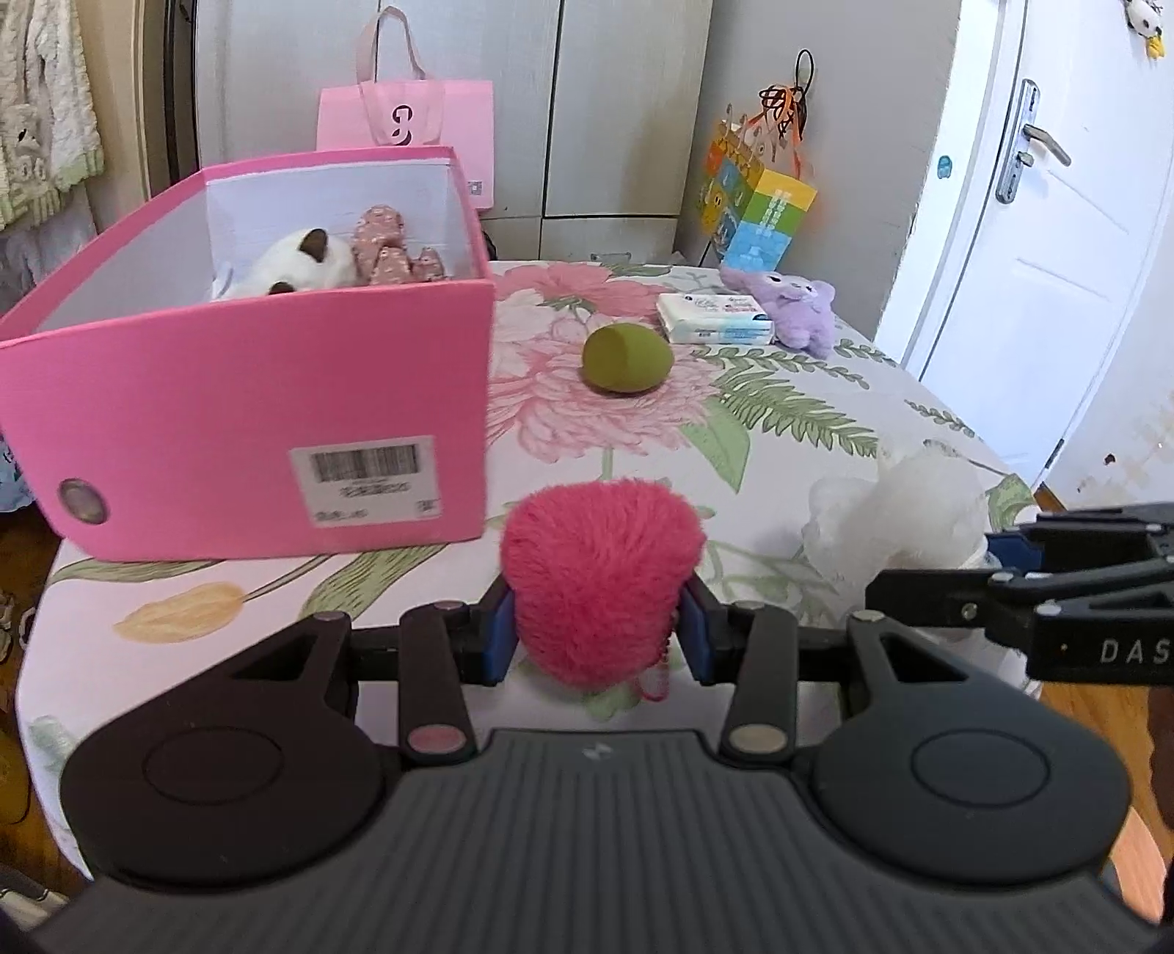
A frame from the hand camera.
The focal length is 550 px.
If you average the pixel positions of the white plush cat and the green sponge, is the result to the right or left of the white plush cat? right
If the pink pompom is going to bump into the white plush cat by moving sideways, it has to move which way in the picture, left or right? left
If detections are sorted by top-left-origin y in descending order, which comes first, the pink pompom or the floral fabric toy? the pink pompom
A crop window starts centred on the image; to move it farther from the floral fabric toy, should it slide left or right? right
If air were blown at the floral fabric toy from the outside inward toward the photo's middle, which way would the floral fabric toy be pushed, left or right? right
